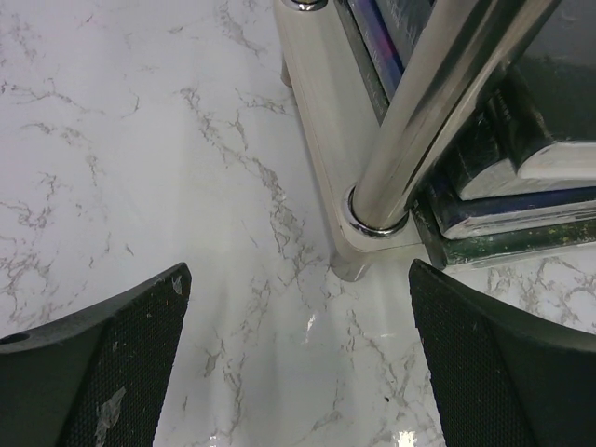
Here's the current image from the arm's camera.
Q: Along the viewing direction, how far away is pixel (115, 168)? Answer in a sentence.
A: It's 9.4 inches away.
Q: I need the actual distance from pixel (62, 178) to pixel (48, 209), not the on-screen one. Tell me briefly.
A: Best guess: 0.9 inches.
Q: Pixel (567, 23) is how far from the camera? Answer in a sentence.
A: It's about 4.3 inches away.
Q: Estimate depth: pixel (62, 178). Tell me briefly.
A: About 9.2 inches.
Q: What's the distance to pixel (48, 209) from the camera position? Answer in a sentence.
A: The depth is 8.8 inches.
Q: how far away is pixel (525, 86) from the camera in this shot
Tell me briefly.
A: About 3.8 inches.
